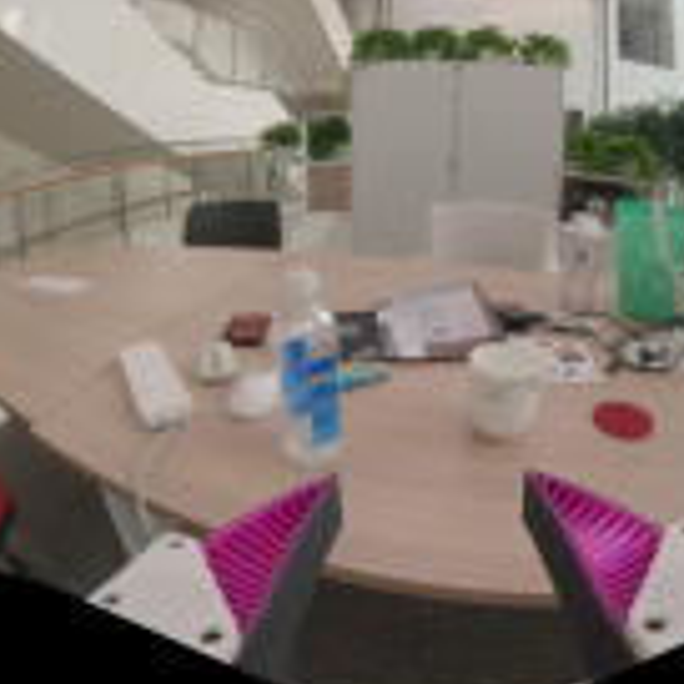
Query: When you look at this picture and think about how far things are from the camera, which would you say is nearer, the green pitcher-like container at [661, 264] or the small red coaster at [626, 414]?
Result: small red coaster
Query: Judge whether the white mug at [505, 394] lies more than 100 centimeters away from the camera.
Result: No
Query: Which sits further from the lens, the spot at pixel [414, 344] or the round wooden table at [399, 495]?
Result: spot at pixel [414, 344]
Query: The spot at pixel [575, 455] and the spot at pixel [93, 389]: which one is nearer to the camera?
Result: spot at pixel [575, 455]
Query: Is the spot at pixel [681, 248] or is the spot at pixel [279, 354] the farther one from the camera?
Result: spot at pixel [681, 248]
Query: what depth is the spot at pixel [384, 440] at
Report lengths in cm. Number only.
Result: 50.8
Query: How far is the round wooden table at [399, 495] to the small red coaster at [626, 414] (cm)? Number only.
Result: 33.4
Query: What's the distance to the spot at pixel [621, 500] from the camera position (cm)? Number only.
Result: 36.2
